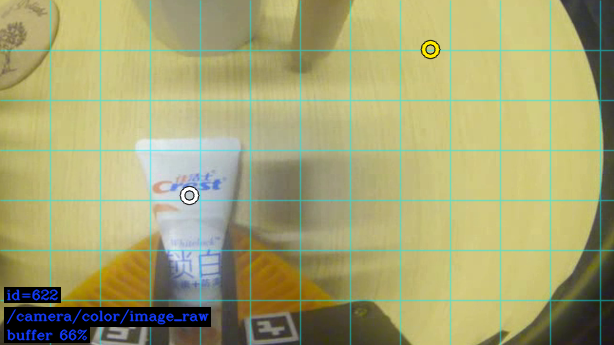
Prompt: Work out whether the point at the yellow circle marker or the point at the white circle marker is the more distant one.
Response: the point at the yellow circle marker

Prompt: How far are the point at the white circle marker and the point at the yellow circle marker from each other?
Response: approx. 189 millimeters

